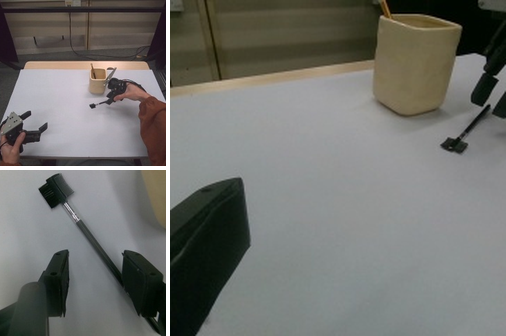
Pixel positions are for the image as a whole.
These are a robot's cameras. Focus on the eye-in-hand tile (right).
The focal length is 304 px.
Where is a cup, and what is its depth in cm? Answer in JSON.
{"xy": [415, 66], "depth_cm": 35.6}
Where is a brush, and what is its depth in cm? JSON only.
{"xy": [465, 132], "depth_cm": 37.3}
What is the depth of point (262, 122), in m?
0.356
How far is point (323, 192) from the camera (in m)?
0.264
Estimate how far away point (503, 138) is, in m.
0.374
